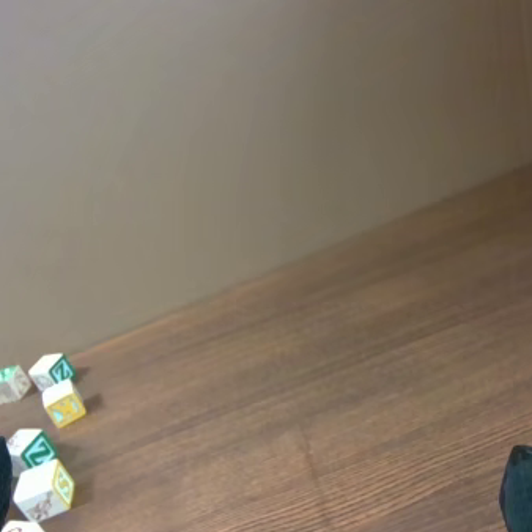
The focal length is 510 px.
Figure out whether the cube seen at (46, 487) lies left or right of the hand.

left

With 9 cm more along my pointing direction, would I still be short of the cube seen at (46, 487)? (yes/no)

yes

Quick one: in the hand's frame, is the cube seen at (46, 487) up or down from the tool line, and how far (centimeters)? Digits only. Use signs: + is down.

+21.9

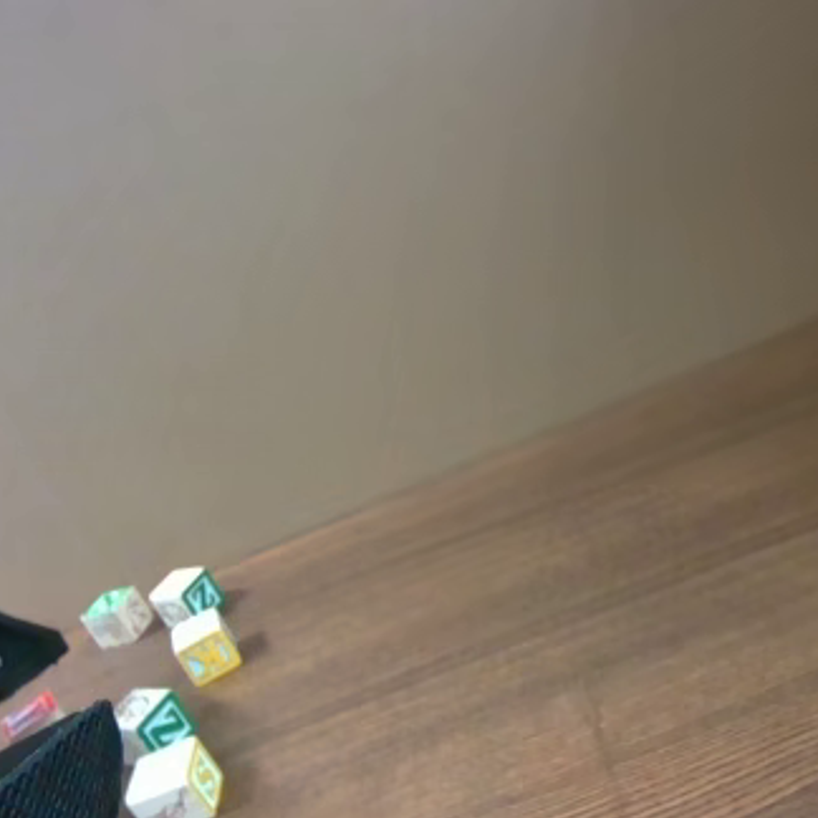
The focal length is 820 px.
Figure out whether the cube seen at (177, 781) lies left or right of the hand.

left

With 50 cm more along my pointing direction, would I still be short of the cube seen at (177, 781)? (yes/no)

no

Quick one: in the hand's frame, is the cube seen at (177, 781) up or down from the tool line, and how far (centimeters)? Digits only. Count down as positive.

+21.9

